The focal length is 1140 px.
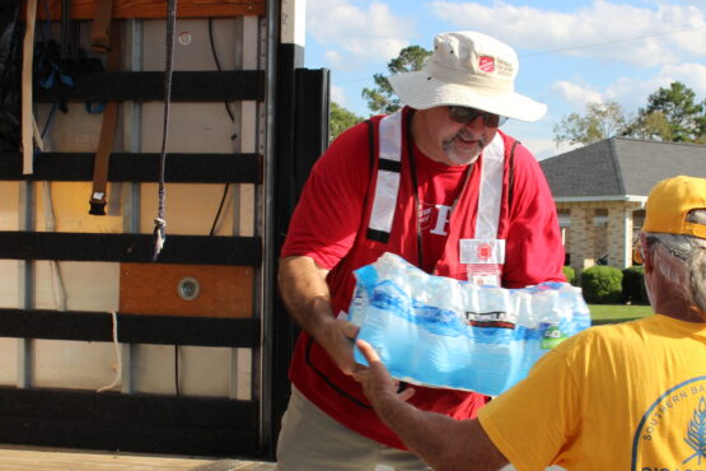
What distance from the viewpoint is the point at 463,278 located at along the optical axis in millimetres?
3322

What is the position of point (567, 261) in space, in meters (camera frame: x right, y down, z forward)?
(7.36, 0.89, 38.75)

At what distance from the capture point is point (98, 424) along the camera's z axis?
495 centimetres

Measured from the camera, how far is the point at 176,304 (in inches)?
191

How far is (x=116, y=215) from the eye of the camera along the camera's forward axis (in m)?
5.05

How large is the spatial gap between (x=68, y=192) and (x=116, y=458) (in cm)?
125

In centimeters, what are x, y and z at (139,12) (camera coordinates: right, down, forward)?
(-90, -94, 499)

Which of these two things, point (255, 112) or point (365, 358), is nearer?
point (365, 358)

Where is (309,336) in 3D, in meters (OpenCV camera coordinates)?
(-0.13, 0.30, 3.37)

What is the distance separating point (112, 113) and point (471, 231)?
2.21m

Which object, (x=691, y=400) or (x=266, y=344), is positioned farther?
(x=266, y=344)

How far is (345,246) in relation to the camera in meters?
3.31

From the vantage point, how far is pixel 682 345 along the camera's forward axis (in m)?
2.12

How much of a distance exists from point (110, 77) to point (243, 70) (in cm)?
67

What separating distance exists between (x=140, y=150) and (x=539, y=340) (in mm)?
2468

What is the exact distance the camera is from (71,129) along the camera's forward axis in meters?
5.18

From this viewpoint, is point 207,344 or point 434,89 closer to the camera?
point 434,89

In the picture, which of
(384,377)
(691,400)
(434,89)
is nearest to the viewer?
(691,400)

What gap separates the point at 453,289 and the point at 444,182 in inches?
16.4

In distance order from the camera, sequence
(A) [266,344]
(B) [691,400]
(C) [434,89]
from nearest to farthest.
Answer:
(B) [691,400], (C) [434,89], (A) [266,344]

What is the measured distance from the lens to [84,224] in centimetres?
512

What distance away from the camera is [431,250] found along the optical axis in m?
3.33

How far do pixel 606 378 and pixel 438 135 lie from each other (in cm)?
131
